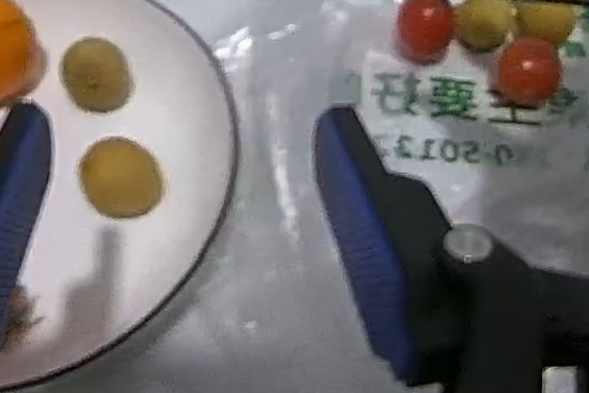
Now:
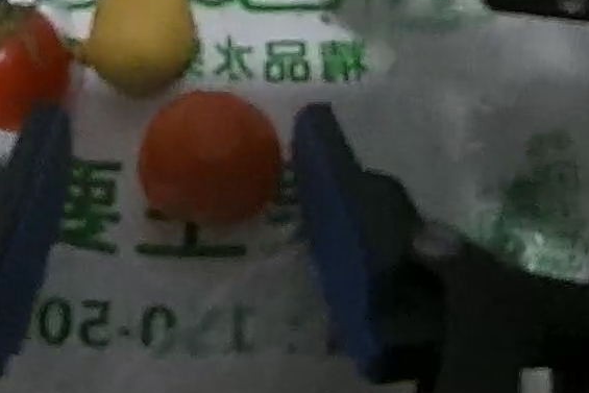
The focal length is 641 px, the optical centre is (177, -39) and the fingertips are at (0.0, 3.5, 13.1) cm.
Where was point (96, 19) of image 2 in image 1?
[464, 11]
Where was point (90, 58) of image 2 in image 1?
[458, 32]
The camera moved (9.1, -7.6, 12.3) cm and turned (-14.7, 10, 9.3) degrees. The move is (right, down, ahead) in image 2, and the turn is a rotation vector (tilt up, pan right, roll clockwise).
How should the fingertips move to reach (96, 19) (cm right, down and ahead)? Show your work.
Same point in image 1: (464, 11)
Lens distortion: too large to triangulate
Depth by eye ≈ 13.7 cm
Right of the camera = (x - centre x) · depth / focal length = (96 - 177) · 13.7 / 641 = -1.7 cm
Down from the camera = (y - centre y) · depth / focal length = (19 - (-39)) · 13.7 / 641 = 1.2 cm
Offset = (right, down, depth) - fingertips = (-1.7, 1.2, 13.7) - (0.0, 3.5, 13.1) = (-1.7, -2.3, 0.6) cm
Between the fingers? no
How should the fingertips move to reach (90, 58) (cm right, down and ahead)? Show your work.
Same point in image 1: (458, 32)
Lens distortion: too large to triangulate
Depth by eye ≈ 13.9 cm
Right of the camera = (x - centre x) · depth / focal length = (90 - 177) · 13.9 / 641 = -1.9 cm
Down from the camera = (y - centre y) · depth / focal length = (58 - (-39)) · 13.9 / 641 = 2.1 cm
Offset = (right, down, depth) - fingertips = (-1.9, 2.1, 13.9) - (0.0, 3.5, 13.1) = (-1.9, -1.4, 0.8) cm
Between the fingers? maybe
